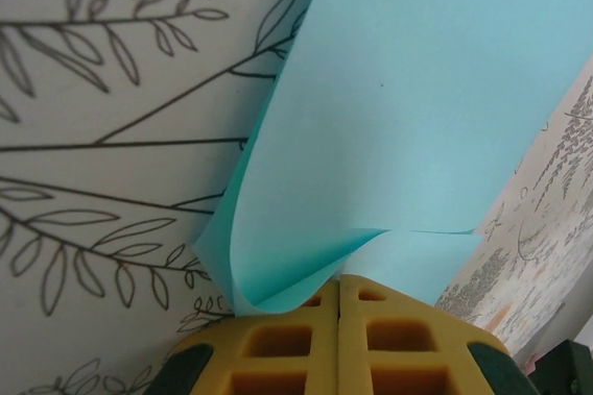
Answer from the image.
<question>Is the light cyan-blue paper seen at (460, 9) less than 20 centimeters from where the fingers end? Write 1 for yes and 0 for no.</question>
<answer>1</answer>
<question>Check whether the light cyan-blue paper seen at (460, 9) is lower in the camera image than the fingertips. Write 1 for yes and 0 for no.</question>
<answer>0</answer>
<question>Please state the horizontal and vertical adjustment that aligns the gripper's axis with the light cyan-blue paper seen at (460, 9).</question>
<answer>2.2 centimeters right, 6.2 centimeters up</answer>
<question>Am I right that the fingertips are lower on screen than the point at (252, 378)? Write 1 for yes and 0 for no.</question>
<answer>0</answer>
